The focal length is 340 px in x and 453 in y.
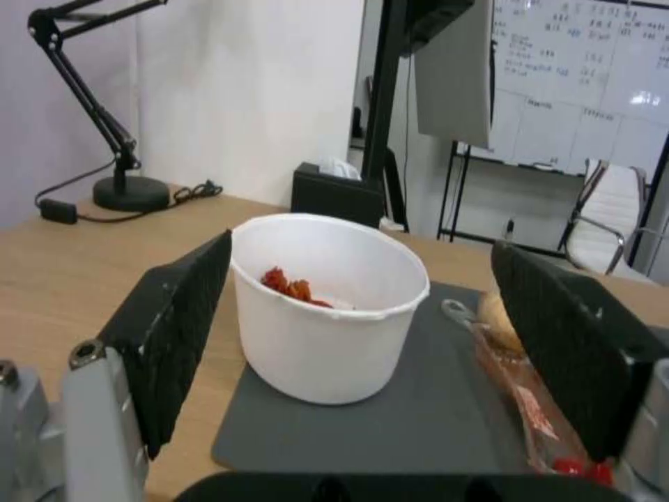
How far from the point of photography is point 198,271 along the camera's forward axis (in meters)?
0.100

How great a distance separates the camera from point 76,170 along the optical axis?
859 millimetres

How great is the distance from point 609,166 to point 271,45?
245.4 centimetres

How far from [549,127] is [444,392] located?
285.3 centimetres

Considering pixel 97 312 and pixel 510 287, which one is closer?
pixel 510 287

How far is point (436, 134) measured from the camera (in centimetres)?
198.9

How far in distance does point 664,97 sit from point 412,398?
11.010 feet

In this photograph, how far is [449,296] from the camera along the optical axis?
1.924 ft

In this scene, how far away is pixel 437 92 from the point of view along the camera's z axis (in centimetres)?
185.7

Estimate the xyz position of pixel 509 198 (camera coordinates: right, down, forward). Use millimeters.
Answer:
(1534, -348, 2940)

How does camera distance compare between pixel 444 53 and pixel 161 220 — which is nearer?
pixel 161 220

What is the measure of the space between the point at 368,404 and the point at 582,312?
0.934 ft

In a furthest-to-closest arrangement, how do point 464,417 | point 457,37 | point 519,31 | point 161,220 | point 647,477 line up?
point 519,31
point 457,37
point 161,220
point 464,417
point 647,477

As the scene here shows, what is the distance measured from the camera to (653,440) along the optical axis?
68mm

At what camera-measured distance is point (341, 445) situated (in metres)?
0.299

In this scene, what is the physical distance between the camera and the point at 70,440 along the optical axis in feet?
0.191

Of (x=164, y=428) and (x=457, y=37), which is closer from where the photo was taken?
(x=164, y=428)

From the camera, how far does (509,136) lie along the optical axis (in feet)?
8.695

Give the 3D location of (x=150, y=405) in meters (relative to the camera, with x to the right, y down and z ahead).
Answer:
(-0.042, 0.027, 0.077)

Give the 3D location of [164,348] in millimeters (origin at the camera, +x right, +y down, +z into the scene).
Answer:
(-41, 18, 81)

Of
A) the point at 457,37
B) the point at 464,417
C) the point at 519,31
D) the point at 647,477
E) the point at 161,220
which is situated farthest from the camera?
the point at 519,31

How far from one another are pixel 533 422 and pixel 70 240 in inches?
26.20

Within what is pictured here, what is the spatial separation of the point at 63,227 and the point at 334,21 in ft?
2.045
